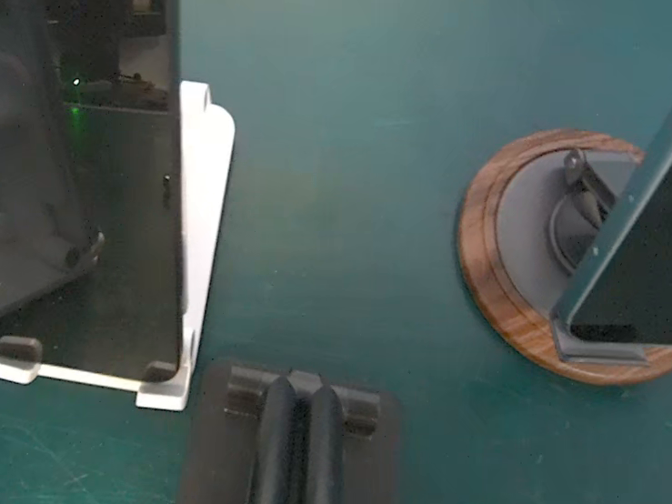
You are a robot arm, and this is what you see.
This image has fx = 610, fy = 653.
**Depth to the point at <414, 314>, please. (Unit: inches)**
approx. 9.3 inches

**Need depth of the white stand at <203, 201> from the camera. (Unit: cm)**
approx. 22.9 centimetres

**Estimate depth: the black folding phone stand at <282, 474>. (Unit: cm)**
approx. 16.3 centimetres

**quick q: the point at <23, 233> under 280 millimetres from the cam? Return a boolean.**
true

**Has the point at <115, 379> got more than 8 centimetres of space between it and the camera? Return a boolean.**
true

